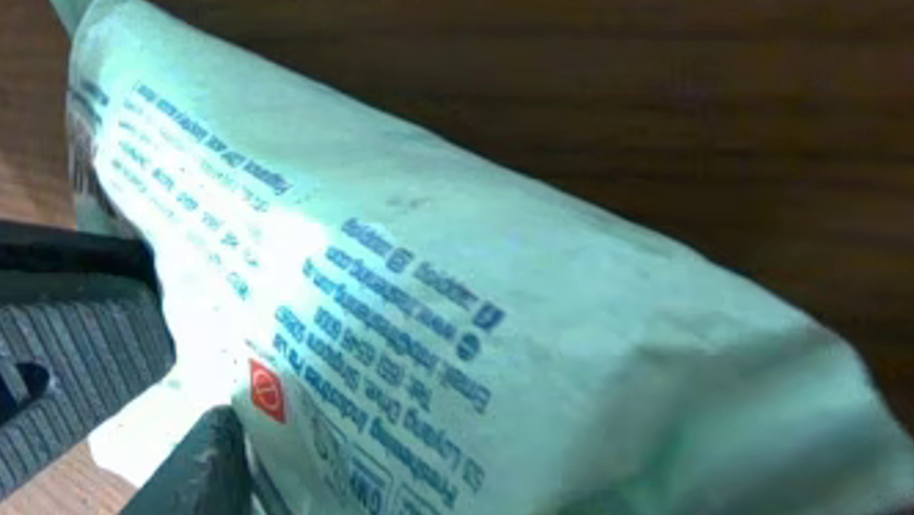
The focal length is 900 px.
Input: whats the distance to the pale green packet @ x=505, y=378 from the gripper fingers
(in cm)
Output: 3.4 centimeters
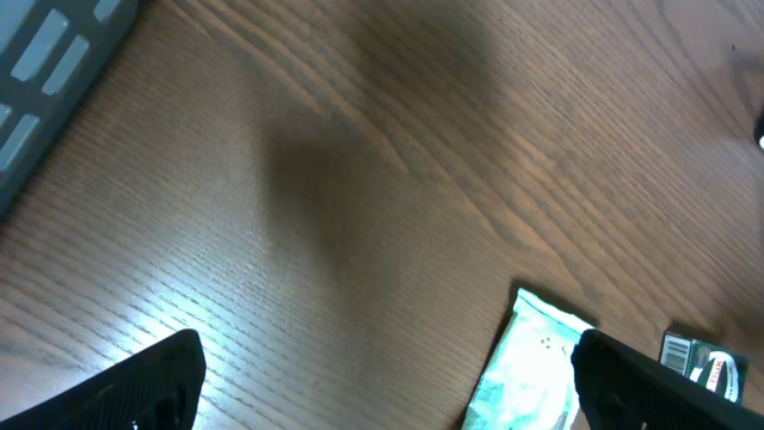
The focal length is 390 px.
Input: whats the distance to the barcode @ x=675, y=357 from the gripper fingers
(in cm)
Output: 31.6 centimeters
